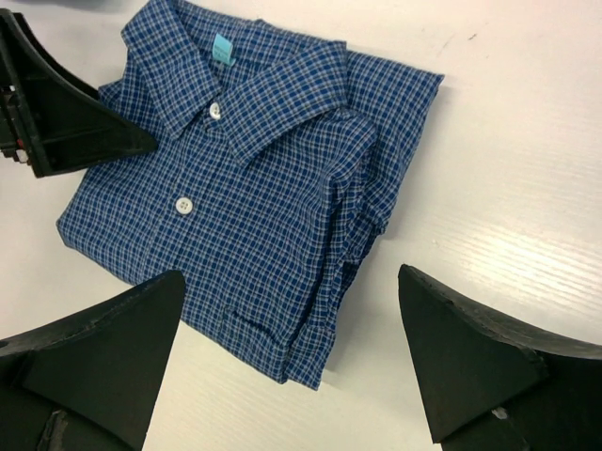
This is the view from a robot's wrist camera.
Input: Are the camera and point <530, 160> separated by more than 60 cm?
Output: No.
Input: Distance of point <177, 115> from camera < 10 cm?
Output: No.
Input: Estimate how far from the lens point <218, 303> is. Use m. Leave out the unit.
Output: 0.279
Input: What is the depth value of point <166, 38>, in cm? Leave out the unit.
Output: 28.6
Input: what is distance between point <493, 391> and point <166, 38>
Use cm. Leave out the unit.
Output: 31.4
